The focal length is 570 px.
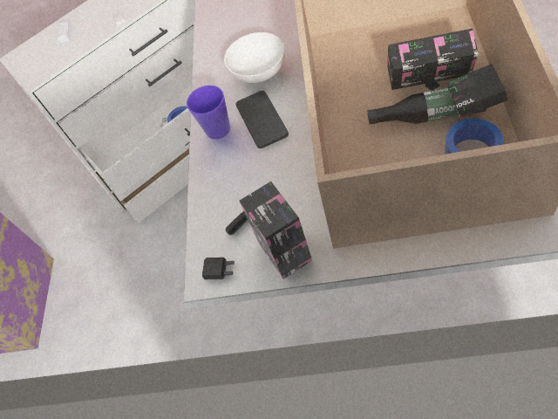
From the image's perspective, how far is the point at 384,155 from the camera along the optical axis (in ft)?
3.784

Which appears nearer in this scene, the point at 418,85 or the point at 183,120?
the point at 418,85

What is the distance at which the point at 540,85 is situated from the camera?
94.7cm

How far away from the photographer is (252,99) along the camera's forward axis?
4.273 feet

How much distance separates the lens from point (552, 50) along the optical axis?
2335 millimetres

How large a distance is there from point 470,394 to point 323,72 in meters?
1.000

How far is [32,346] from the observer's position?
2.040 m

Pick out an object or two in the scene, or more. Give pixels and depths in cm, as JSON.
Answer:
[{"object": "bowl", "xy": [255, 57], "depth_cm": 137.6}, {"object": "cup", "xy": [205, 103], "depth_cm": 125.5}, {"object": "box", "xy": [477, 91], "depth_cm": 106.5}]

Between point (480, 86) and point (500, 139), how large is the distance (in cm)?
10.6

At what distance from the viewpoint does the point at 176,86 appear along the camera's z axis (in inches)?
85.62

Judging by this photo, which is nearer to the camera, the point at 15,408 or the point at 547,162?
the point at 15,408

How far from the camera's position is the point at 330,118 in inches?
48.56

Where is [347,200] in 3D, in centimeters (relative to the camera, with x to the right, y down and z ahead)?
(11.3, -1.5, 93.3)

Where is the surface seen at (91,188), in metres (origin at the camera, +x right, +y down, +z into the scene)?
(-0.800, -0.091, 2.422)

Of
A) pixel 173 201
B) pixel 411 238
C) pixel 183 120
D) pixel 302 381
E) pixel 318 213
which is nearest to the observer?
pixel 302 381

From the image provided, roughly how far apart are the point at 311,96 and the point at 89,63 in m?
1.074

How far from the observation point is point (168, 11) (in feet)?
6.141

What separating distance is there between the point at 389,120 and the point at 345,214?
298 mm
